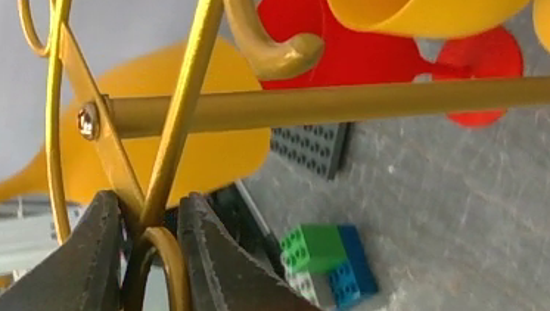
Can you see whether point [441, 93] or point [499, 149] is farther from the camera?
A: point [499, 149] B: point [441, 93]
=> A
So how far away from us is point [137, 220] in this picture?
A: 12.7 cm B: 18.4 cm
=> A
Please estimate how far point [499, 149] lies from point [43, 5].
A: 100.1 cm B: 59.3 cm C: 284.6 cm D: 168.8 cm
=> B
